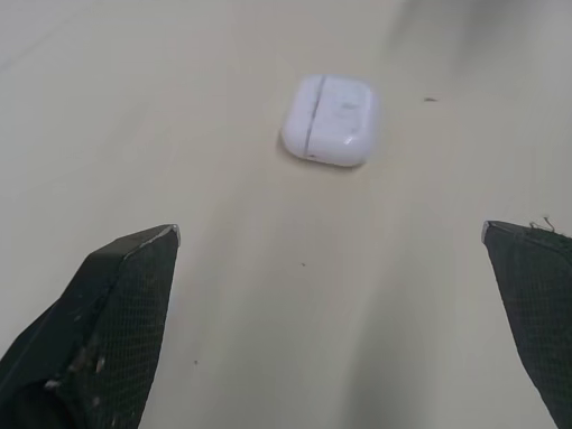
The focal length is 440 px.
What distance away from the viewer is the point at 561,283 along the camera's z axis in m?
0.071

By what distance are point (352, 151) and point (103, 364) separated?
15.2cm

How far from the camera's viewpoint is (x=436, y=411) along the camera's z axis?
0.141 meters

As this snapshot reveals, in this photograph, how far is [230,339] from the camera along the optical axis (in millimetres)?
153

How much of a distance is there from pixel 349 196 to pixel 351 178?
1.1 centimetres

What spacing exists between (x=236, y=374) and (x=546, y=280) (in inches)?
3.95

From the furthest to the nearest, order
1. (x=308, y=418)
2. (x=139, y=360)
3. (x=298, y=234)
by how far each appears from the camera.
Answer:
1. (x=298, y=234)
2. (x=308, y=418)
3. (x=139, y=360)

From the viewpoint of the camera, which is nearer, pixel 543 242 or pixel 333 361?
pixel 543 242

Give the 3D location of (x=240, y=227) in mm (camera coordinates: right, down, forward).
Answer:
(-19, 5, 186)

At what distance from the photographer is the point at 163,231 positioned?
0.306ft

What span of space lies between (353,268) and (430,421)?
0.198 feet

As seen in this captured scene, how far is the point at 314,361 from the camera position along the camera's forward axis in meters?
0.152

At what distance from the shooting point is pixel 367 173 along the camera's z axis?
0.204m

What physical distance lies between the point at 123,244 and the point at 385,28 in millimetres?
242

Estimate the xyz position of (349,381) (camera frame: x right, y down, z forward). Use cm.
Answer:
(2.1, 5.6, 14.9)

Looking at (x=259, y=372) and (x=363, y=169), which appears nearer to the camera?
(x=259, y=372)

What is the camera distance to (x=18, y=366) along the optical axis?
5.8 centimetres

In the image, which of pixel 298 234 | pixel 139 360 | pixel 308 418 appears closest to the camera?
pixel 139 360

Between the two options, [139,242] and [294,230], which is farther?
[294,230]

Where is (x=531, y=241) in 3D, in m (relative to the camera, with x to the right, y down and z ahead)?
(0.046, 0.005, 0.081)

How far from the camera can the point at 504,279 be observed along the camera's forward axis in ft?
0.302

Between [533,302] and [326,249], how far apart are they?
0.105 metres

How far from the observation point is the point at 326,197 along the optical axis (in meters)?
0.196
